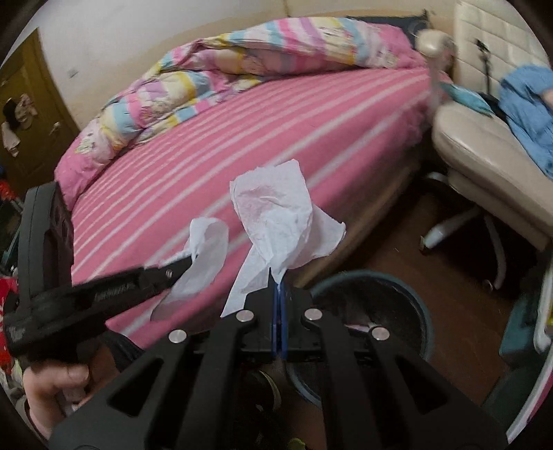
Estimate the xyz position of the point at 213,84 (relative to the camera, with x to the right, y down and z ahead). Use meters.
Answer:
(-0.246, -0.528, 0.667)

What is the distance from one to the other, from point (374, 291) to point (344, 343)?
1.274 ft

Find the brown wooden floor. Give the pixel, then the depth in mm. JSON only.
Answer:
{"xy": [432, 270], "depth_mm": 588}

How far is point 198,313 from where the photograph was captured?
0.961 ft

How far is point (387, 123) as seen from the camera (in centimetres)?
41.6

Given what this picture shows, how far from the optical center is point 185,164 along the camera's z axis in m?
0.415

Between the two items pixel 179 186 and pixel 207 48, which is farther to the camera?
pixel 207 48

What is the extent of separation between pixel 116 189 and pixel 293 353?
2.023ft

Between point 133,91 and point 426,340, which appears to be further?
point 133,91

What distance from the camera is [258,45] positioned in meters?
0.570

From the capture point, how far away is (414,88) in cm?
46.4

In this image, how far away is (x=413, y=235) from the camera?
2.265ft

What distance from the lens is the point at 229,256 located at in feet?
1.023

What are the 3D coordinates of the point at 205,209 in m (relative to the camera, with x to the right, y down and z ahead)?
(-0.113, -0.020, 0.322)

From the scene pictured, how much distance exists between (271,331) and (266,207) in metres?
0.083

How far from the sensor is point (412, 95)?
449mm

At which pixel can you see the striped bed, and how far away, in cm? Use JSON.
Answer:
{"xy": [242, 138], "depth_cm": 41.5}

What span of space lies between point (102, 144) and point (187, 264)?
0.800m

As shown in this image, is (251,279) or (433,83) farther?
(433,83)

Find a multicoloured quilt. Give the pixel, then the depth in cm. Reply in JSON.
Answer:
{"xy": [207, 69], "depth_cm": 64.0}
